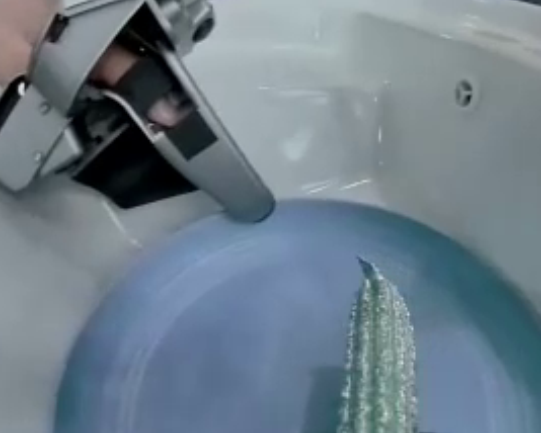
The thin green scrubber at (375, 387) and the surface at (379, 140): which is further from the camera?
The surface at (379, 140).
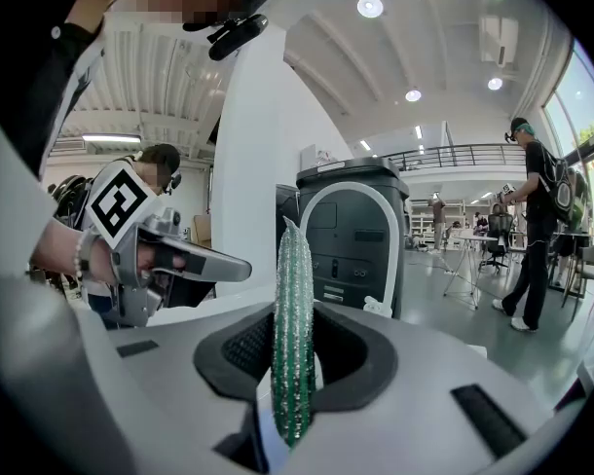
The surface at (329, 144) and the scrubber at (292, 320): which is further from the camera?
The surface at (329, 144).
